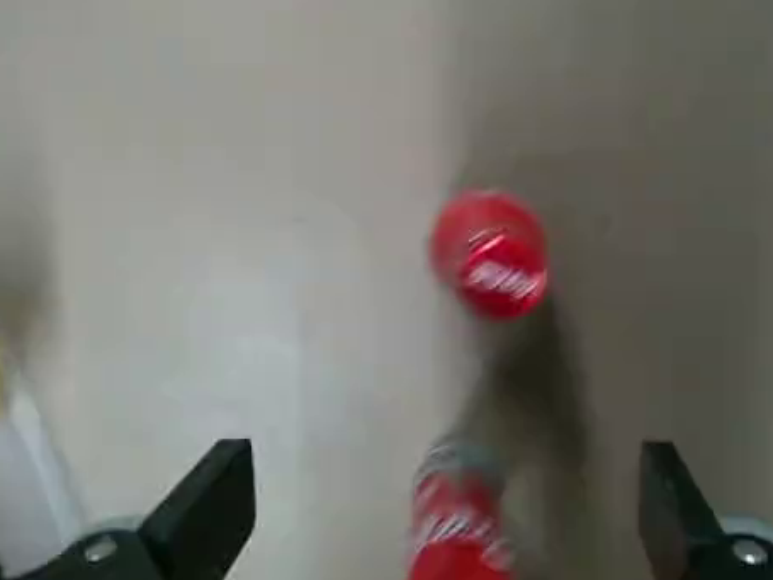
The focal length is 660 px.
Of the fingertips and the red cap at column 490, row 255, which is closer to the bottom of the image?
the fingertips
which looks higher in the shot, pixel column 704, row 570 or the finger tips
the finger tips
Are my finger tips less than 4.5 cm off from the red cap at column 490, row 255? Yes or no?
no
